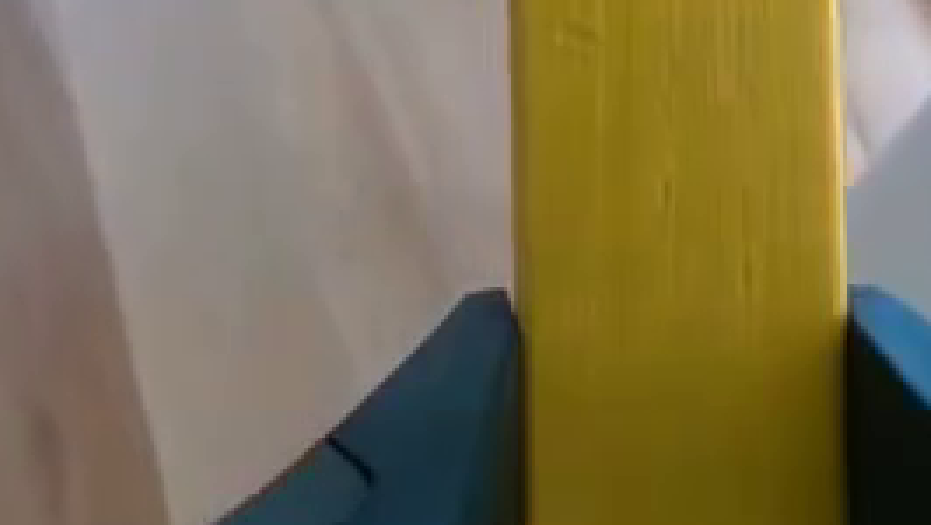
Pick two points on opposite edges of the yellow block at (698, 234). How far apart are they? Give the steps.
Actual size ≈ 3.0 cm
Opposite edges: (515, 239), (840, 231)
Size in the image = √((840 - 515)² + (239 - 231)²) = 325 px
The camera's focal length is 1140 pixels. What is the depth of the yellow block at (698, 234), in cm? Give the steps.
Depth = focal length × actual size / size in the image = 1140 × 3.0 / 325 = 10.5 cm
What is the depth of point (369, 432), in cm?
7.7
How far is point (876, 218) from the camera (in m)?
0.29
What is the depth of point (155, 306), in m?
0.24
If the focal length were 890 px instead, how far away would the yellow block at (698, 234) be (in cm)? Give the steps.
Depth = focal length × actual size / size in the image = 890 × 3.0 / 325 = 8.2 cm
